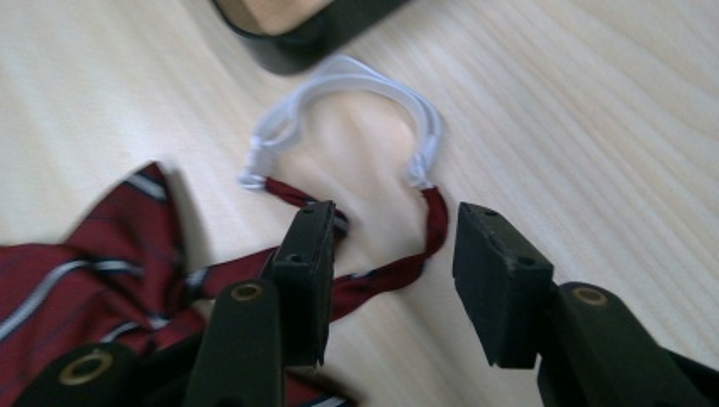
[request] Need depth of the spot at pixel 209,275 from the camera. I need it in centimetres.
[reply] 13.8 centimetres.
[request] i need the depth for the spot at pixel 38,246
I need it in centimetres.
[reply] 14.2 centimetres.
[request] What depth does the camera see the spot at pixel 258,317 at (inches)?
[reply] 2.5 inches.
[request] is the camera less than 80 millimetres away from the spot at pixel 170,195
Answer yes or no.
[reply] No.
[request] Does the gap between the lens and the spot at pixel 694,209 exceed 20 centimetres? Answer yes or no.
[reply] No.
